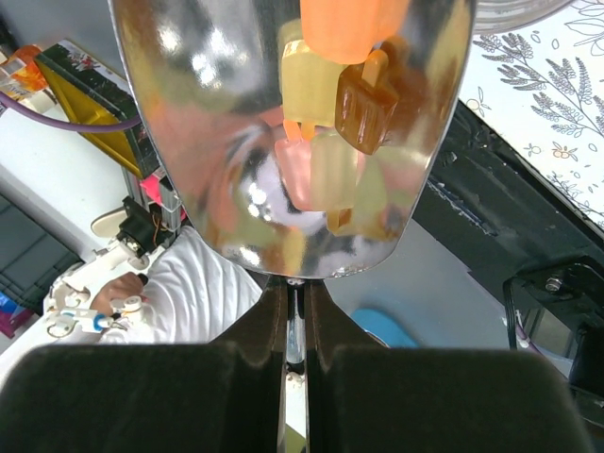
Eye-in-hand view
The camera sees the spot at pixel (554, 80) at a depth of 21.1 centimetres.
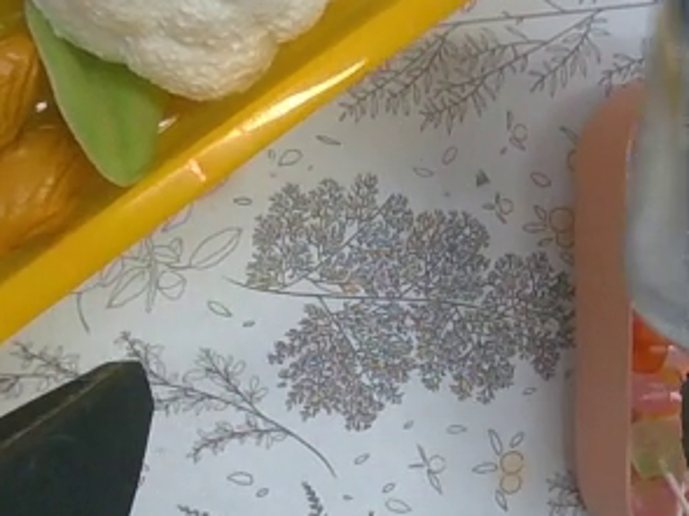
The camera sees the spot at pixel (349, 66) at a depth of 25.9 centimetres.
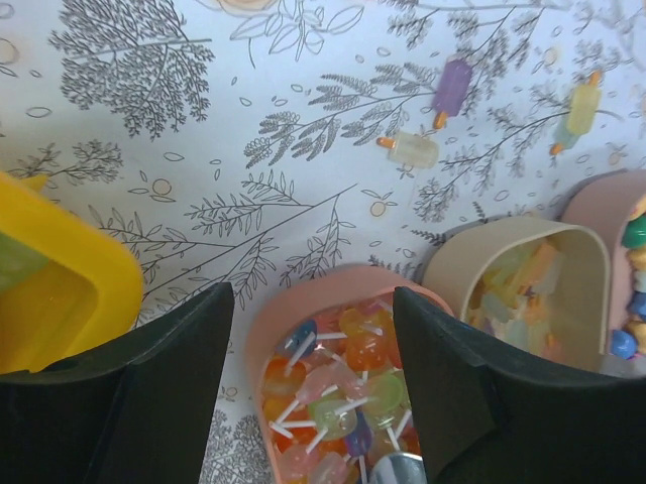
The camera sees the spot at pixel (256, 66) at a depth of 17.4 centimetres.
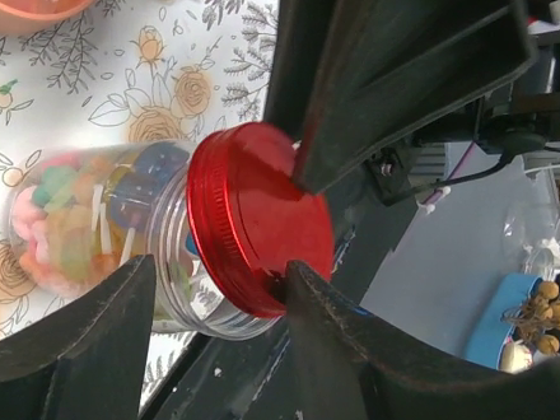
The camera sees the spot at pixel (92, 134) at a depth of 25.3 centimetres.
